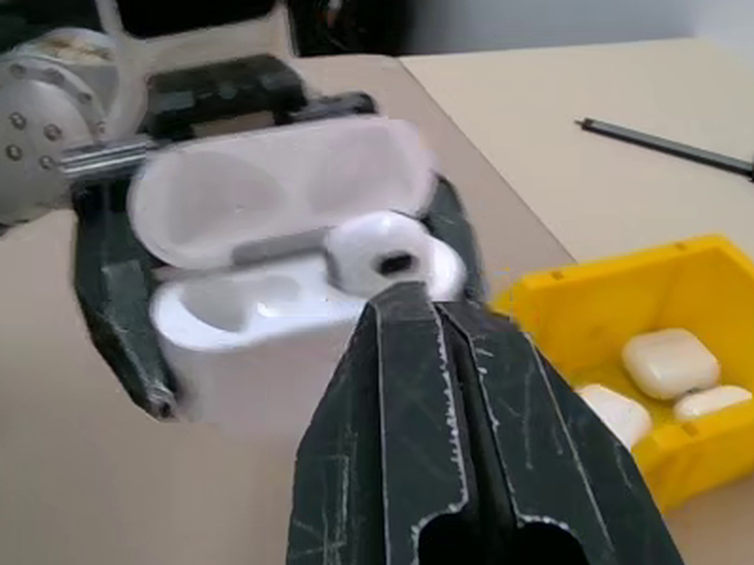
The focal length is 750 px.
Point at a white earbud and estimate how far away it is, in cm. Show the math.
Pixel: (377, 251)
Opposite edges: (330, 264), (431, 241)
Span in pixels = √((431 - 330)² + (264 - 241)²) = 104 px
Physical span ≈ 1.9 cm
Distance = focal length · physical span / span in pixels = 750 · 1.9 / 104 = 13.7 cm
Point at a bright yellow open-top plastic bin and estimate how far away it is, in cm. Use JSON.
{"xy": [698, 285], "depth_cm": 42.3}
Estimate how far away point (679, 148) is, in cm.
65.0
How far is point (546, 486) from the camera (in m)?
0.06
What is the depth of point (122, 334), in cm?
13.7
